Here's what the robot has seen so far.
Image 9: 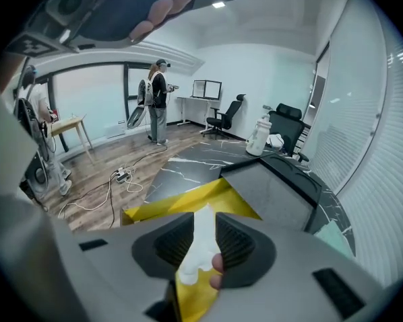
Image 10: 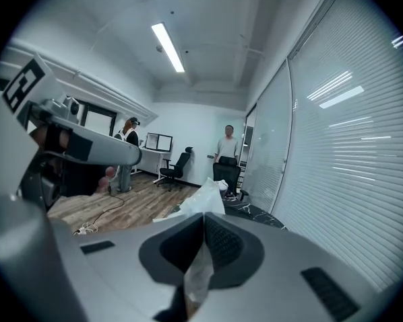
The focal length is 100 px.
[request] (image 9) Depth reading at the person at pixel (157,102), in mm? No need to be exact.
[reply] 1458
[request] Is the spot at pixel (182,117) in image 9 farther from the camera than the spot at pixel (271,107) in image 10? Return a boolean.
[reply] True
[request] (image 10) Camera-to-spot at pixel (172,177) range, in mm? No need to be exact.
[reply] 2909
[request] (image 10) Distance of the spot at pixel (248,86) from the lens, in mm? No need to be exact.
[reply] 2665
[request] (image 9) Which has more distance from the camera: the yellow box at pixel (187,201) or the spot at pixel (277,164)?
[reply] spot at pixel (277,164)
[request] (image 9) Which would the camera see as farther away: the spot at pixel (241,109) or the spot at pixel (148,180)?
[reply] spot at pixel (241,109)
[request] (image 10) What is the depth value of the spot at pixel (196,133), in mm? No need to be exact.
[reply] 2951
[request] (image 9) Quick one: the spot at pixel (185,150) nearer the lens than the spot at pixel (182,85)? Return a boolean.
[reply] True
